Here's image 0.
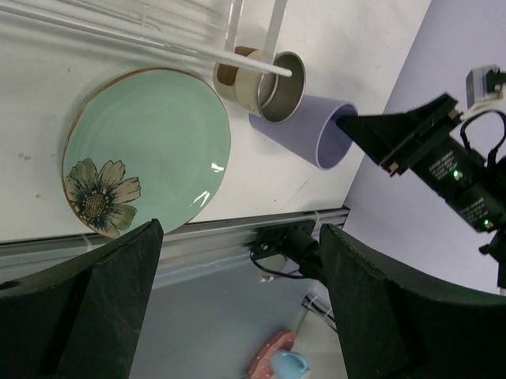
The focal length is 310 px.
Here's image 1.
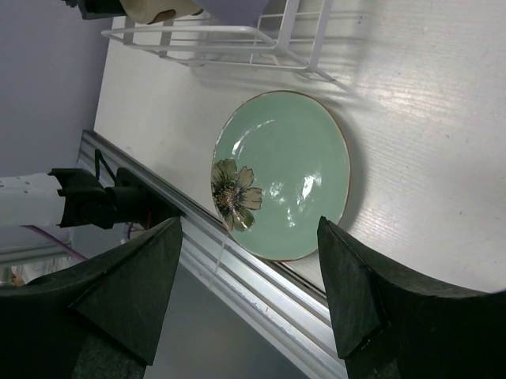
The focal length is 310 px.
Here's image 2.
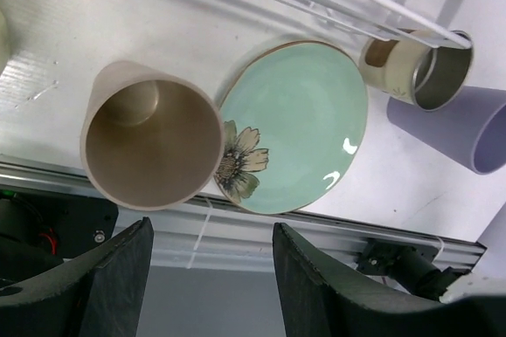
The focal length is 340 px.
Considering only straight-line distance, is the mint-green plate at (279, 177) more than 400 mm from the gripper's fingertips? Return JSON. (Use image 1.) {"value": false}
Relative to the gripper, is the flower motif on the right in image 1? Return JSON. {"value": false}
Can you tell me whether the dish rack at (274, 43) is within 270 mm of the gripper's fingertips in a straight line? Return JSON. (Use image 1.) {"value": true}
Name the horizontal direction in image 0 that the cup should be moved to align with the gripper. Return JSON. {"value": "left"}
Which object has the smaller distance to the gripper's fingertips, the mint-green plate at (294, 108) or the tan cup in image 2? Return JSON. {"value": "tan cup"}
